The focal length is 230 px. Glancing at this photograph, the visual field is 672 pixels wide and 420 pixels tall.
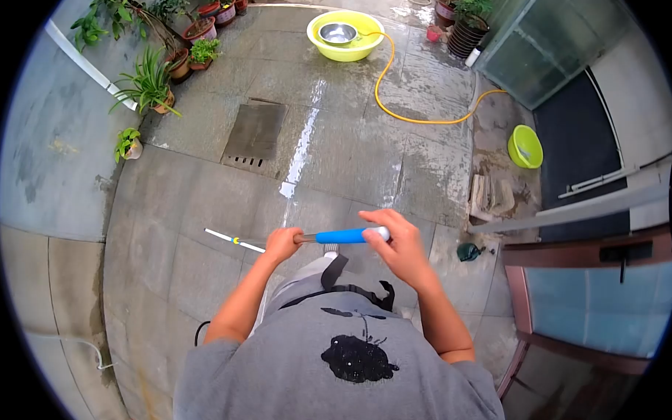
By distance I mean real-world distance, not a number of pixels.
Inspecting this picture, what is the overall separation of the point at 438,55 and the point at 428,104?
2.372ft

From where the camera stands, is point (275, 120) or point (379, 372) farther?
point (275, 120)

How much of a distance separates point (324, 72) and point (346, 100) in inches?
14.03

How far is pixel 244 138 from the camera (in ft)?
5.05

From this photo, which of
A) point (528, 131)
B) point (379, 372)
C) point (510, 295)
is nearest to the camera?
point (379, 372)

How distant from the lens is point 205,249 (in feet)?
4.59

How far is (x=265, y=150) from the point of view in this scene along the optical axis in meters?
1.52

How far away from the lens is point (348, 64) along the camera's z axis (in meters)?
1.66

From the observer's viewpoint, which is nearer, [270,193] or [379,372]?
[379,372]

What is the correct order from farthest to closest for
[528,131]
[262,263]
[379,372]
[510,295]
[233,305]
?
[528,131], [510,295], [262,263], [233,305], [379,372]

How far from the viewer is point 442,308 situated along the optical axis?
0.32 m

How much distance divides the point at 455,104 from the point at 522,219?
1174mm

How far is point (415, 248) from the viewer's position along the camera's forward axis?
1.057 feet

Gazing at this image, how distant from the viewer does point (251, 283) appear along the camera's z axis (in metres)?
0.44

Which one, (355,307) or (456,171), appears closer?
(355,307)

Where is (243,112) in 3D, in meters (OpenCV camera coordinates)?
(-0.749, -0.765, 1.575)

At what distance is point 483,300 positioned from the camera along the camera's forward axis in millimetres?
1327

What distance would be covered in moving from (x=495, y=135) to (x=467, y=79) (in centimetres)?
65.9

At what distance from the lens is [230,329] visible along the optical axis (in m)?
0.36

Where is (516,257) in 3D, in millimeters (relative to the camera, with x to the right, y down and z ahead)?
(1445, 407, 1356)

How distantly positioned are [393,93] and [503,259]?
1592mm

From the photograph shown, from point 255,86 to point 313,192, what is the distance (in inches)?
42.54

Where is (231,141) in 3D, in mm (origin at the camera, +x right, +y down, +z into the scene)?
(-818, -525, 1560)
